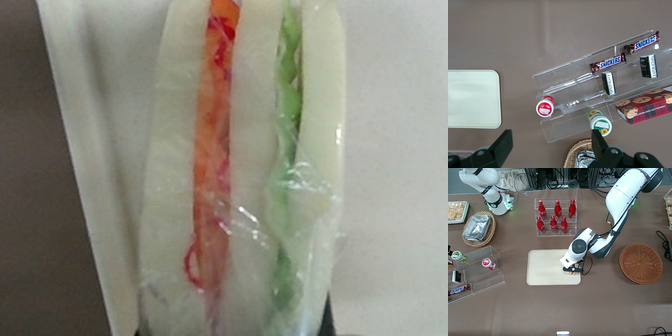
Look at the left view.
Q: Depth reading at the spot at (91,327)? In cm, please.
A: about 23.9 centimeters
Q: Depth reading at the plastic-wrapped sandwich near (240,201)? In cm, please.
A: about 12.6 centimeters
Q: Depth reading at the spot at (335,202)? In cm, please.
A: about 12.7 centimeters
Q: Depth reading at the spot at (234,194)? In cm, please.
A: about 12.6 centimeters
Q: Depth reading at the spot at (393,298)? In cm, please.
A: about 22.6 centimeters
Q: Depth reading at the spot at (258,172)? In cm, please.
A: about 12.7 centimeters
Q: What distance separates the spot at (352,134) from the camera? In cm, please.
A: about 20.3 centimeters
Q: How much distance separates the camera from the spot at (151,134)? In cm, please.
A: about 13.7 centimeters
